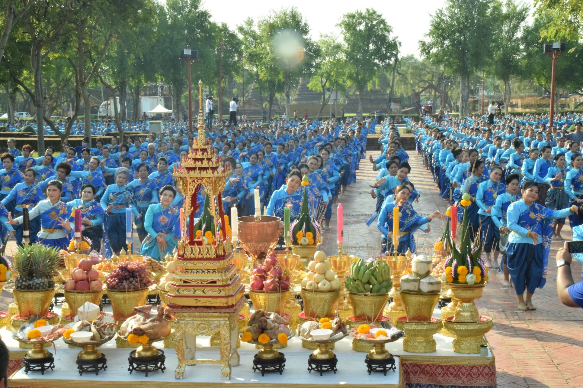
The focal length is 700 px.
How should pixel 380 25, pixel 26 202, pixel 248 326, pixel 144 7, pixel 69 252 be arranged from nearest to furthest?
1. pixel 248 326
2. pixel 69 252
3. pixel 26 202
4. pixel 144 7
5. pixel 380 25

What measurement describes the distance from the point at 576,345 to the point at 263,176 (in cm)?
1058

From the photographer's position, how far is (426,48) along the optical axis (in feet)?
197

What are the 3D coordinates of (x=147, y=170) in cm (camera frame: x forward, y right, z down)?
(1304, -269, -45)

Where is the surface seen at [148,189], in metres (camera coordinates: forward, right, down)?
(12.55, -2.59, -0.08)

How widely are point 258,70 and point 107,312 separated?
61.7 meters

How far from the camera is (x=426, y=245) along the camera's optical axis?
12.5 metres

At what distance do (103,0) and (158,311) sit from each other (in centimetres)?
1858

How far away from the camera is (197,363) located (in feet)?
17.2

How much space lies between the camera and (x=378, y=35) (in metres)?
70.1

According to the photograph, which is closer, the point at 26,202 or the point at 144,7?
the point at 26,202

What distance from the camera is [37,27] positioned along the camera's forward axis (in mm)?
21531

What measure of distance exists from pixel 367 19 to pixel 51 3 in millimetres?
52414

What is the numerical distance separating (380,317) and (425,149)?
26.3 metres

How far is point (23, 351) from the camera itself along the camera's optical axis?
5648mm

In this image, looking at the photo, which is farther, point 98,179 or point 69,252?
point 98,179

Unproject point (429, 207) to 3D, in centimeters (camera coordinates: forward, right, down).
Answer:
(1906, 378, 38)

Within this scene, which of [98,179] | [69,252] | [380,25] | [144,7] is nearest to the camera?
[69,252]

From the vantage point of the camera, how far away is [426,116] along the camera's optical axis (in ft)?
201

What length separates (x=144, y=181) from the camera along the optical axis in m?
12.6

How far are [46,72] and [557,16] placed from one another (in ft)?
92.0

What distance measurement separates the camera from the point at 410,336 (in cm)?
556

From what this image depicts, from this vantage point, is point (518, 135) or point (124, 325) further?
point (518, 135)
